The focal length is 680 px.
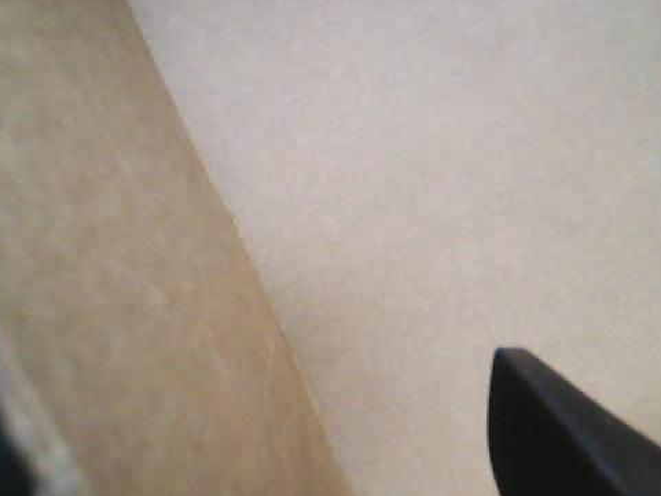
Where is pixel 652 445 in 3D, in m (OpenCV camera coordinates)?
(0.040, 0.024, 0.087)

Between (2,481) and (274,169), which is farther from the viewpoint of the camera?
(274,169)

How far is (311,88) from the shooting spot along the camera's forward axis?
6.45 inches

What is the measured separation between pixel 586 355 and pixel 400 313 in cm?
5.7

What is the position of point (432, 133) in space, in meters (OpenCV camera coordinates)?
(0.026, -0.029, 0.174)

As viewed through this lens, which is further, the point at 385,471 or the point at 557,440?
the point at 385,471

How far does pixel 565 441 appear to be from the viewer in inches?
3.54

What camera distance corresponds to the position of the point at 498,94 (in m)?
0.177

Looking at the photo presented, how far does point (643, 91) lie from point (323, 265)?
0.329 feet

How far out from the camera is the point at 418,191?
17.5 cm

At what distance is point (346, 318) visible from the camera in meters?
0.175

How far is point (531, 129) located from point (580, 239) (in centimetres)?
3.4

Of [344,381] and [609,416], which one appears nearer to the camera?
[609,416]

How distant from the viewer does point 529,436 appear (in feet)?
0.332

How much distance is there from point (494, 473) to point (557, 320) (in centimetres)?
8.3

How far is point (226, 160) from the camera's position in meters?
0.161

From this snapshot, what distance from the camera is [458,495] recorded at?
0.625ft

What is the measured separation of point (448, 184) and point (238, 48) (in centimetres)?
6.3

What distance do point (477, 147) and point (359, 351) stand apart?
0.061 m

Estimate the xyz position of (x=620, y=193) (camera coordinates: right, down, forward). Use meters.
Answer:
(0.080, -0.015, 0.191)

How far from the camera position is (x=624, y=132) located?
188mm
